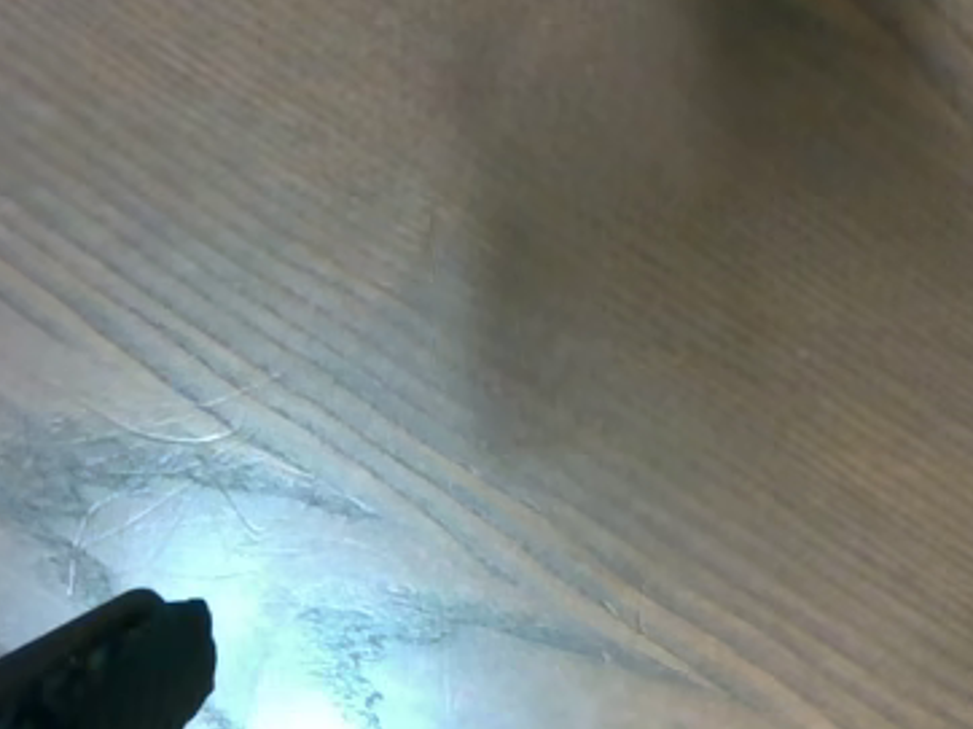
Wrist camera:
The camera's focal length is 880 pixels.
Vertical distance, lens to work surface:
244 mm.
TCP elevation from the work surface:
150 mm.
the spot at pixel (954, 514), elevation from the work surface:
0 mm.
